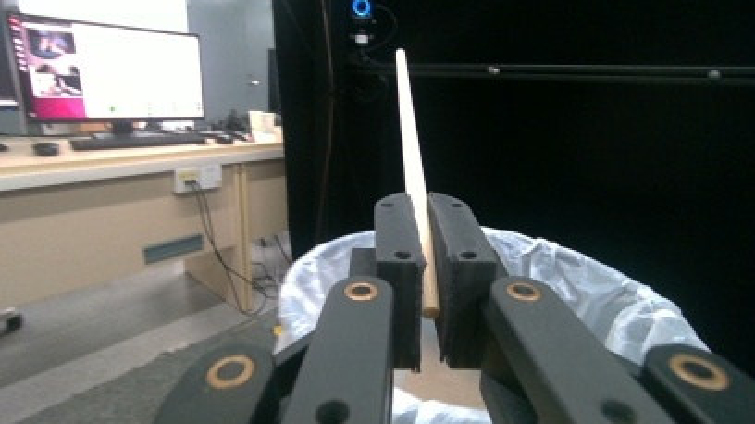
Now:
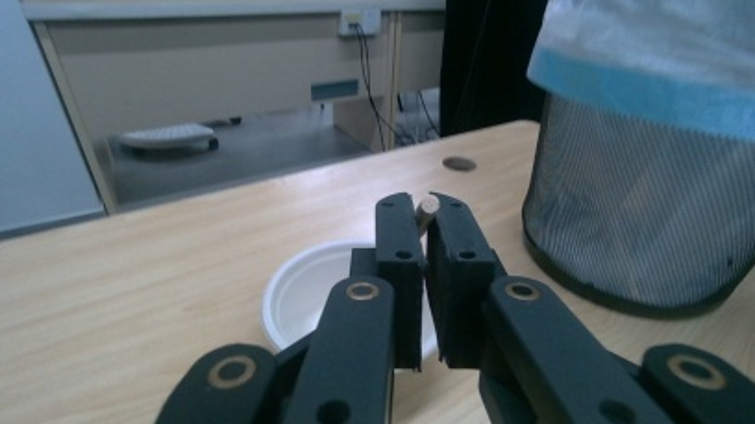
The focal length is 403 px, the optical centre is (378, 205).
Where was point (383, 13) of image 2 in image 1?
[225, 167]
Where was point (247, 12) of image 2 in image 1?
[49, 182]
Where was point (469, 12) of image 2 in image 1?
[309, 165]
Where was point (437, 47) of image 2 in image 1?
[283, 191]
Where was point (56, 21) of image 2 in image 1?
out of view
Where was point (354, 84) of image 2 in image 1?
[197, 239]
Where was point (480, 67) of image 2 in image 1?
[328, 215]
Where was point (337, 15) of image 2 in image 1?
[170, 174]
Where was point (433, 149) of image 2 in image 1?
hidden
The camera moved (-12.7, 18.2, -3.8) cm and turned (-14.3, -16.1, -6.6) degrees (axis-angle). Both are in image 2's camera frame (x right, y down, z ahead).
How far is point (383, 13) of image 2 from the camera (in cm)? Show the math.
Match in image 1: (225, 167)
Lens distortion: small
Corrected for the turn = (225, 167) rotated by (14.3, 16.1, 6.6) degrees = (351, 55)
Disparity in y = 55 − 13 = 42 px
Pixels from centre = 55 − 205 = -150 px
Depth = (focal length × move down − pixels from centre × move ahead) / disparity = (403 × 18.2 − (-150) × (-3.8)) / 42 = (7334.6 − 570) / 42 = 6764.6 / 42 = 161.1 cm
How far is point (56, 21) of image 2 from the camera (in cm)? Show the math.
Match in image 1: out of view, so can't triangulate
Depth ≈ 110.3 cm
